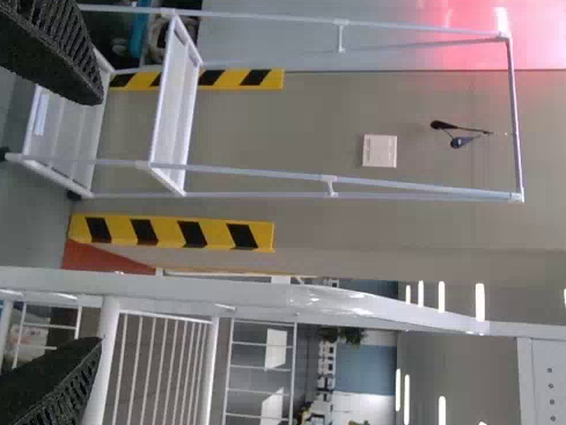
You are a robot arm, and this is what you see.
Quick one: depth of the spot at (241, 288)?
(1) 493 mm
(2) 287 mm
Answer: 2
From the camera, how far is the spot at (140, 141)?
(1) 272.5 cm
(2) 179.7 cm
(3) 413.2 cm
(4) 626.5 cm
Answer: 2
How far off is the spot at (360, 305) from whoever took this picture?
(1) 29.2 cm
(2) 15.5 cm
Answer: 1
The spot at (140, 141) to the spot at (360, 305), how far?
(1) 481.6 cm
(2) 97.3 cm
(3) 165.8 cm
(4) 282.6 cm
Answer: 3
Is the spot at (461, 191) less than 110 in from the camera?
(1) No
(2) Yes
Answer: 2
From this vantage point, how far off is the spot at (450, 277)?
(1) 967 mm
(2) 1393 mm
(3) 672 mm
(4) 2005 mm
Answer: 4
